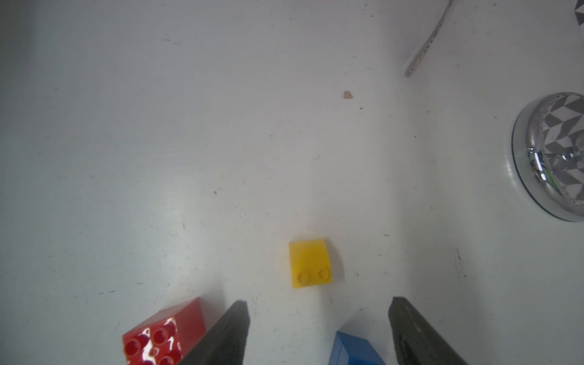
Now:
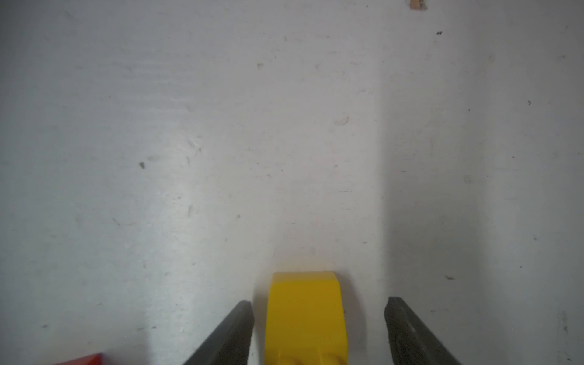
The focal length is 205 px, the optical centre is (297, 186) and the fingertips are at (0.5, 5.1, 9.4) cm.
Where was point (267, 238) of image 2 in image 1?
[283, 223]
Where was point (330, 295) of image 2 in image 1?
[319, 245]
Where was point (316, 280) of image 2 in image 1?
[312, 240]
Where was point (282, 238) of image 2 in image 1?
[291, 222]
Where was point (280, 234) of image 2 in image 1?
[290, 221]
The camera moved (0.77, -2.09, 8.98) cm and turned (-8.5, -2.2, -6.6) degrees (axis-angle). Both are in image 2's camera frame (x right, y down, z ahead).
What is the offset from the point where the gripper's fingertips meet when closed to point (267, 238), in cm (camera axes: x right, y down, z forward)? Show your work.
In image 1: (283, 223)
Lens distortion: small
With the camera's turn undone = (283, 223) rotated by (8.5, 2.2, 6.6) degrees = (289, 191)
Shift in y = 191 − 238 = -47 px
Pixels from centre = 191 − 186 = 5 px
Depth = (focal length × move down − pixels from centre × move ahead) / shift = (205 × (-2.09) − 5 × 8.98) / (-47) = (-428.45 − 44.9) / (-47) = -473.35 / (-47) = 10.1 cm
Right of the camera ≈ -1.4 cm
Down from the camera ≈ 2.4 cm
Offset = (right, down, depth) − fingertips = (-1.4, 2.4, 10.1) − (0.5, 5.1, 9.4) = (-1.9, -2.7, 0.7) cm
Would the fingertips close on that exact spot? no
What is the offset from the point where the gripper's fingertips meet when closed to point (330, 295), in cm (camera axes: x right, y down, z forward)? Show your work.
In image 1: (319, 245)
Lens distortion: small
With the camera's turn undone = (319, 245) rotated by (8.5, 2.2, 6.6) degrees = (321, 216)
Shift in y = 216 − 295 = -79 px
Pixels from centre = 216 − 186 = 30 px
Depth = (focal length × move down − pixels from centre × move ahead) / shift = (205 × (-2.09) − 30 × 8.98) / (-79) = (-428.45 − 269.4) / (-79) = -697.85 / (-79) = 8.8 cm
Right of the camera ≈ 1.4 cm
Down from the camera ≈ 4.4 cm
Offset = (right, down, depth) − fingertips = (1.4, 4.4, 8.8) − (0.5, 5.1, 9.4) = (0.9, -0.7, -0.6) cm
Would the fingertips close on that exact spot? yes
